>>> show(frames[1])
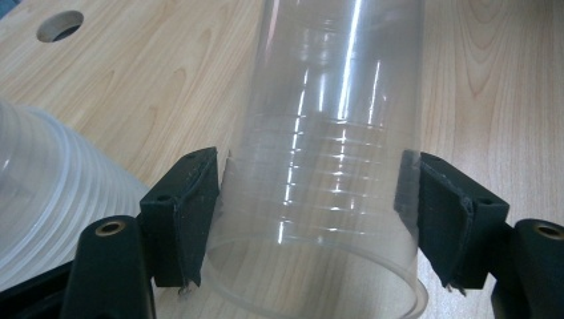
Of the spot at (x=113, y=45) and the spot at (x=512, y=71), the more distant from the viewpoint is the spot at (x=113, y=45).
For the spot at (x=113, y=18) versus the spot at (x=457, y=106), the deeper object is the spot at (x=113, y=18).
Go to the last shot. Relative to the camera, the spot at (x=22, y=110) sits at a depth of 96 millimeters.
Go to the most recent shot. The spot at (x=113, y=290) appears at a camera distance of 50 millimeters.
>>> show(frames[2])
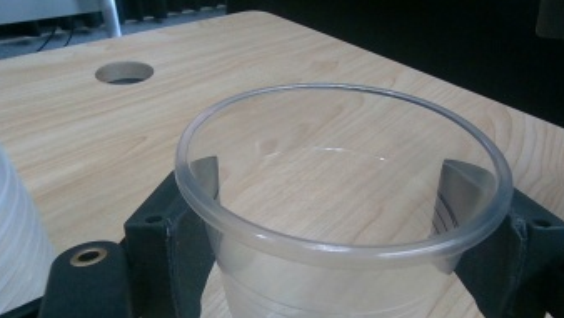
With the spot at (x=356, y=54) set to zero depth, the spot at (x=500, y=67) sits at 559 millimeters.
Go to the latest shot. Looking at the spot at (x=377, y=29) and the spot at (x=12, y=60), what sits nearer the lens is the spot at (x=12, y=60).
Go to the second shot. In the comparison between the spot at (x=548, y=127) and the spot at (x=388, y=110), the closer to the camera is the spot at (x=388, y=110).
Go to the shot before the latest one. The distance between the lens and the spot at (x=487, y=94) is 194 millimeters.
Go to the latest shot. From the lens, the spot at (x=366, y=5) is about 1209 millimeters away.
